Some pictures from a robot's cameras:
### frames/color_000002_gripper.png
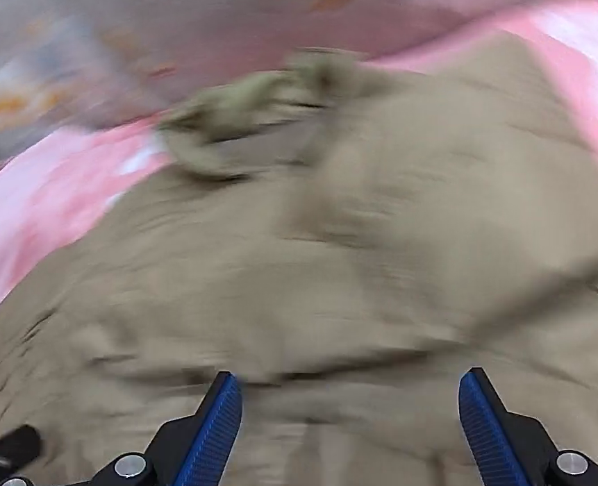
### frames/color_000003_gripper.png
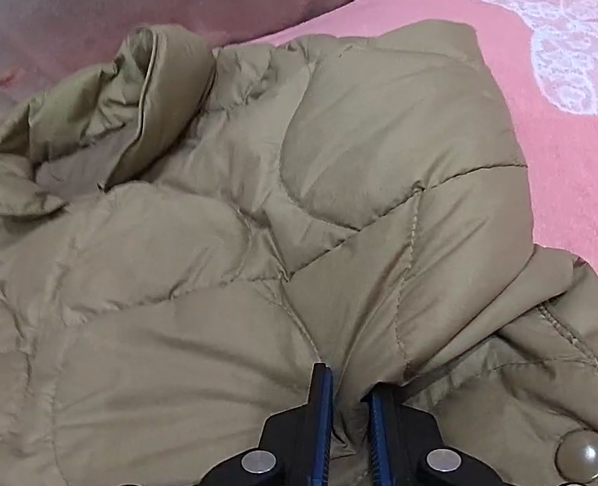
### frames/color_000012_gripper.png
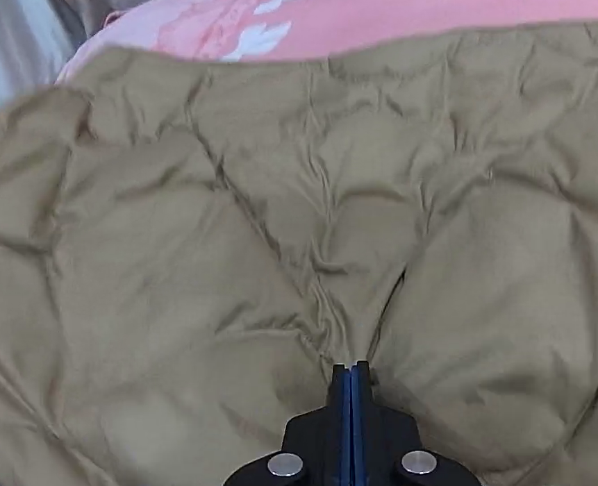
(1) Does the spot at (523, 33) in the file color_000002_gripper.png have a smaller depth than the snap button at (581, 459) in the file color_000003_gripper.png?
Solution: No.
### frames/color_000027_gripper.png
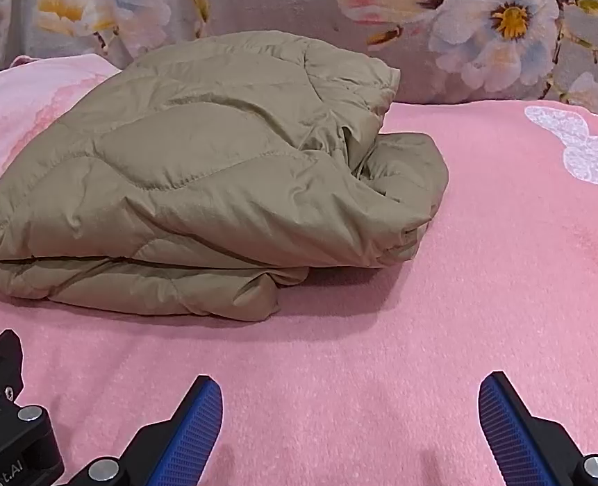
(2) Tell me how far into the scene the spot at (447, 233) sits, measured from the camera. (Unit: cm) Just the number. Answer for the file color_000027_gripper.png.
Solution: 29.3
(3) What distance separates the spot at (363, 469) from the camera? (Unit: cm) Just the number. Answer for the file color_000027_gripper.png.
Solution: 14.5
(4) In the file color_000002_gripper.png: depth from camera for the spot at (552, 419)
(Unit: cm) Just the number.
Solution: 13.4
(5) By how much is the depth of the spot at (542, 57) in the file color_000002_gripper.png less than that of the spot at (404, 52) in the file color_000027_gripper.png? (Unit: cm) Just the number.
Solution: 20.2
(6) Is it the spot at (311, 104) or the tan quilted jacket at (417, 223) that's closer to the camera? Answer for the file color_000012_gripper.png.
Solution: tan quilted jacket at (417, 223)
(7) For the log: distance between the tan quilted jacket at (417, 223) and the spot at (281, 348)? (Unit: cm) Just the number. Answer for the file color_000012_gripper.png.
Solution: 6.7
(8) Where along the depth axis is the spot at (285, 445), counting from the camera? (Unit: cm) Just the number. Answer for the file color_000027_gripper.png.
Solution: 15.6
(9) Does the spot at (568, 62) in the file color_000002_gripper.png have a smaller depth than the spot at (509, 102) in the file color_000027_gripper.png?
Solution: Yes.
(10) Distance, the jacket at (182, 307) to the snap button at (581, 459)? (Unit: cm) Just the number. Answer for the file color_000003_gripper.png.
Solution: 12.5
